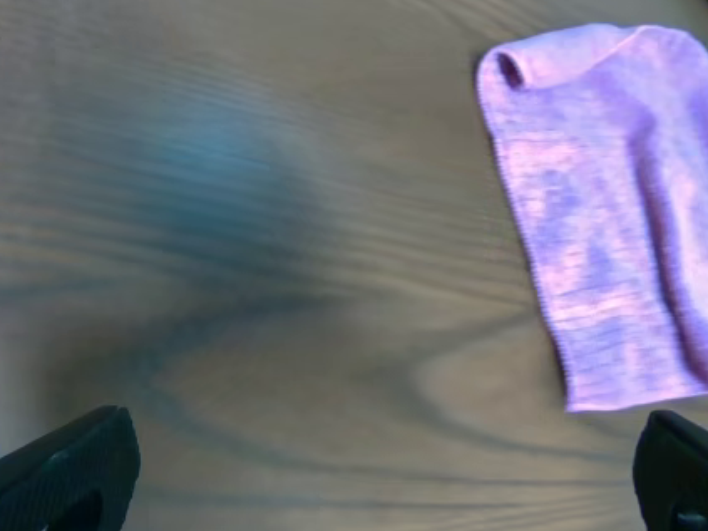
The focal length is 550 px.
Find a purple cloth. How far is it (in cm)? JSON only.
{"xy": [601, 94], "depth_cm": 38.9}
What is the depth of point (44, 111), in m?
0.210
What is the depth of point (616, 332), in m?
0.322
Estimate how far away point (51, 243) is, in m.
0.196
